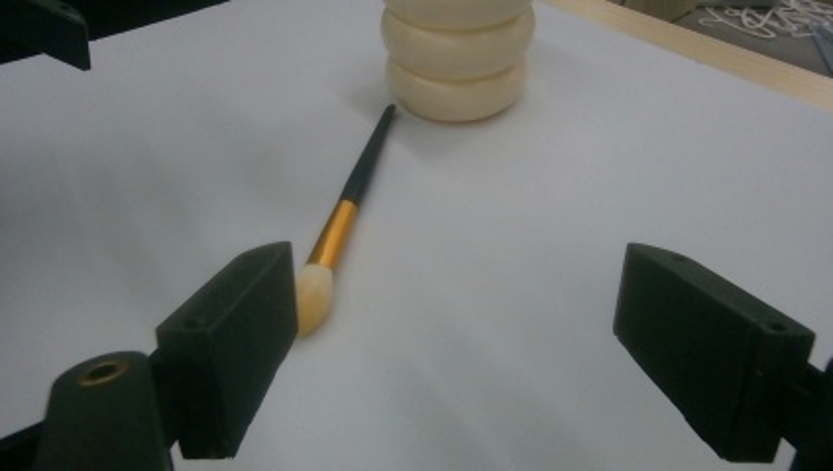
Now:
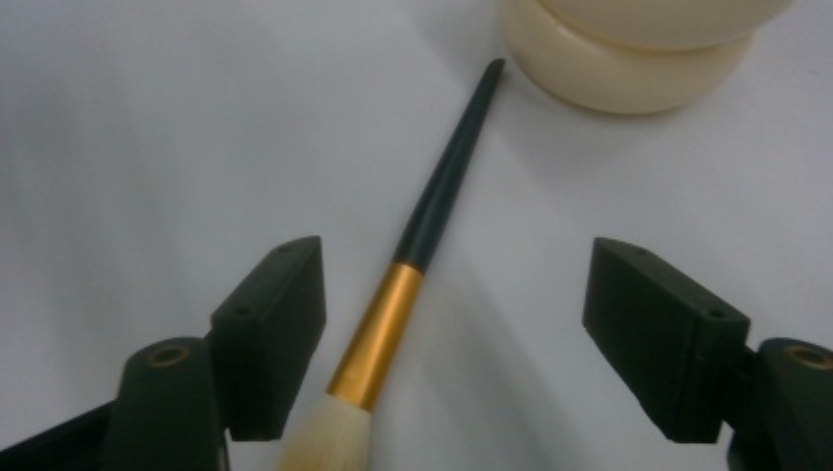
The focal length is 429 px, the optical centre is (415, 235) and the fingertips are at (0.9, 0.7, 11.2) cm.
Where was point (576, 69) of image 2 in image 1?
[432, 98]
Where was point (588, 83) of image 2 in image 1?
[441, 104]
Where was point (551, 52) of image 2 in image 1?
[416, 91]
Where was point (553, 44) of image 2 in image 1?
[415, 86]
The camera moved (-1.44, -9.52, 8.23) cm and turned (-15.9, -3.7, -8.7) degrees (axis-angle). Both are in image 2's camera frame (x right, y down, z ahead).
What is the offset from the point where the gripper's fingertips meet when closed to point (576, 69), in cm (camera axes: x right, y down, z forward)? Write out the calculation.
Match in image 1: (432, 98)
Lens distortion: small
Corrected for the turn = (432, 98) rotated by (15.9, 3.7, 8.7) degrees = (498, -44)
Parallax in y = -44 - 69 = -113 px
Pixels from centre = -44 - 235 = -279 px
Depth = (focal length * move down - pixels from centre * move ahead) / parallax = (429 * (-9.52) - (-279) * 8.23) / (-113) = (-4084.08 - (-2296.17)) / (-113) = -1787.91 / (-113) = 15.8 cm
Right of the camera = (x - centre x) * depth / focal length = (576 - 415) * 15.8 / 429 = 5.9 cm
Down from the camera = (y - centre y) * depth / focal length = (69 - 235) * 15.8 / 429 = -6.1 cm
Offset = (right, down, depth) - fingertips = (5.9, -6.1, 15.8) - (0.9, 0.7, 11.2) = (5.0, -6.8, 4.6) cm
Would closing now pinch that exact spot? no
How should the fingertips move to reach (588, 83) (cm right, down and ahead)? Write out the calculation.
Match in image 1: (441, 104)
Lens distortion: small
Corrected for the turn = (441, 104) rotated by (15.9, 3.7, 8.7) degrees = (507, -35)
Parallax in y = -35 - 83 = -118 px
Pixels from centre = -35 - 235 = -270 px
Depth = (focal length * move down - pixels from centre * move ahead) / parallax = (429 * (-9.52) - (-270) * 8.23) / (-118) = (-4084.08 - (-2222.1)) / (-118) = -1861.98 / (-118) = 15.8 cm
Right of the camera = (x - centre x) * depth / focal length = (588 - 415) * 15.8 / 429 = 6.4 cm
Down from the camera = (y - centre y) * depth / focal length = (83 - 235) * 15.8 / 429 = -5.6 cm
Offset = (right, down, depth) - fingertips = (6.4, -5.6, 15.8) - (0.9, 0.7, 11.2) = (5.5, -6.3, 4.6) cm
Would closing now pinch that exact spot? no
